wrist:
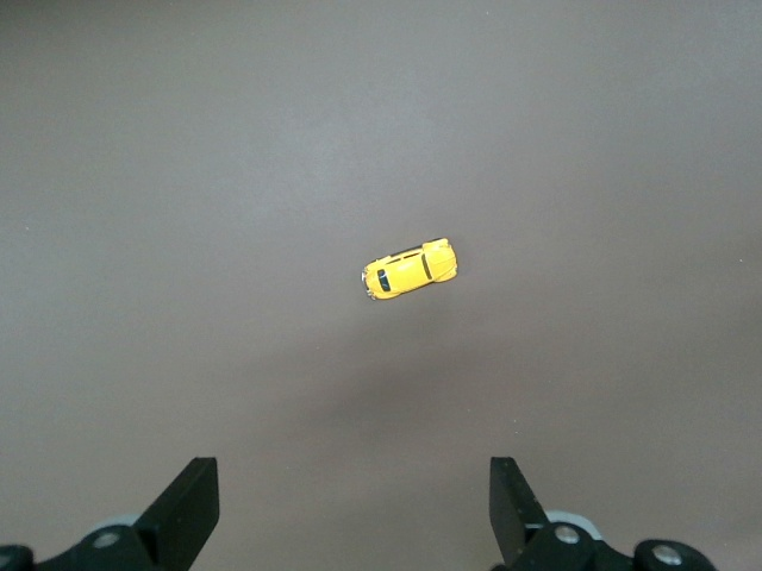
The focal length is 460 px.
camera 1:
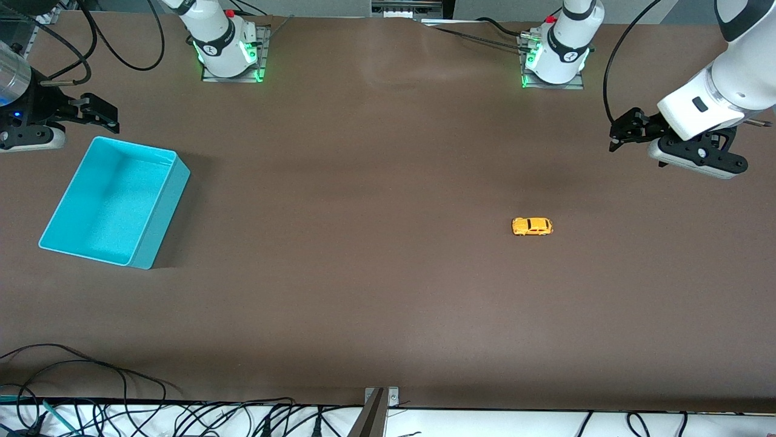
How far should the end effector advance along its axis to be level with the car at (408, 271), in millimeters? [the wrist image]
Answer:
356mm
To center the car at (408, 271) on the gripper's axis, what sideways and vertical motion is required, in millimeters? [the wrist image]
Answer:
right: 37mm; up: 52mm
